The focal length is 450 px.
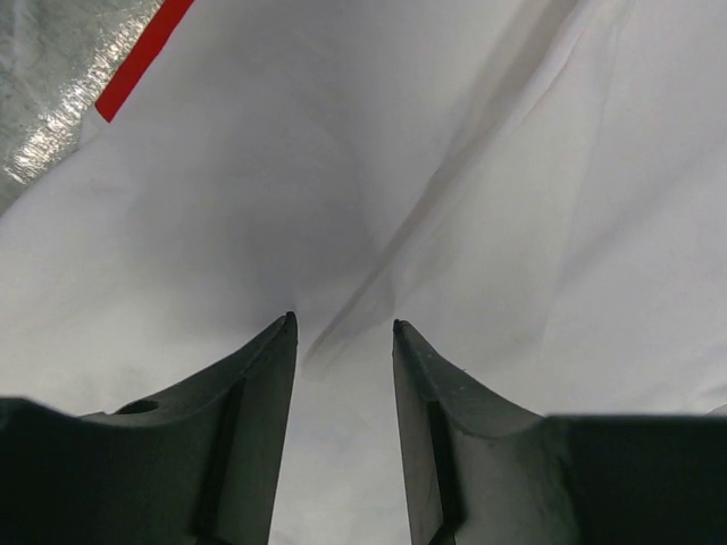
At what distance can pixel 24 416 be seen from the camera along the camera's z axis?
0.035m

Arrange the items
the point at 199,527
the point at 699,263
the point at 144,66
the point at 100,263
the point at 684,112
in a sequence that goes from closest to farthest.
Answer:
1. the point at 199,527
2. the point at 144,66
3. the point at 100,263
4. the point at 684,112
5. the point at 699,263

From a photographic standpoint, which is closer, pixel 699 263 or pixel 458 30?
pixel 458 30

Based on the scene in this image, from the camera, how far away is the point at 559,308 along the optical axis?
0.195m

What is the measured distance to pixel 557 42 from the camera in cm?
13.5

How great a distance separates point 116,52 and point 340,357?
122 mm

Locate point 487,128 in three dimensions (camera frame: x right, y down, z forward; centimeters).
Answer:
(4.1, -4.8, 14.4)

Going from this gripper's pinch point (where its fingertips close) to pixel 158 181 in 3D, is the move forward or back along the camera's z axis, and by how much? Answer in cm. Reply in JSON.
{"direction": "back", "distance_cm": 2.3}

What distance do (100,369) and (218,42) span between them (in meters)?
0.114

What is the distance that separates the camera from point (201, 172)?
12.8 centimetres

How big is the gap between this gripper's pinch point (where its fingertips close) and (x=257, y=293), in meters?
0.032

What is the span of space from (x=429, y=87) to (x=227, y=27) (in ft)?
0.192

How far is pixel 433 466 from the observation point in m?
0.065

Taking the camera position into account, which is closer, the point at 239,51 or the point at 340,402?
the point at 239,51

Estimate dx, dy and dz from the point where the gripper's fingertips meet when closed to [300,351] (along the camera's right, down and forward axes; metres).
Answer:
(-0.018, 0.011, 0.021)

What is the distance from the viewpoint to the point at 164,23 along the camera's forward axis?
0.108 meters

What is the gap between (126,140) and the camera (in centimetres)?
11.9

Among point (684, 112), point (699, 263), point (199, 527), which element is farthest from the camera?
point (699, 263)

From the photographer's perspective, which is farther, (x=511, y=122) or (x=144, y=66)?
(x=511, y=122)

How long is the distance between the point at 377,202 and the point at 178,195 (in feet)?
0.201

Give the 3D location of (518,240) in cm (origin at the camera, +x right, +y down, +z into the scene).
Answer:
(6.0, -1.4, 17.0)

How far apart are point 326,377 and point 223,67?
0.387 ft

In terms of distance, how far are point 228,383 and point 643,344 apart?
219 millimetres

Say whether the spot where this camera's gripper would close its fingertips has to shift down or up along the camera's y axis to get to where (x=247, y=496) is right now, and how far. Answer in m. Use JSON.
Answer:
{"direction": "down", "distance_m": 0.027}

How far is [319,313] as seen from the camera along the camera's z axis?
16.4 centimetres

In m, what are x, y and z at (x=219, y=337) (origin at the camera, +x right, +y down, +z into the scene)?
(-0.051, 0.022, 0.158)

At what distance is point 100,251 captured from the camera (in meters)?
0.132
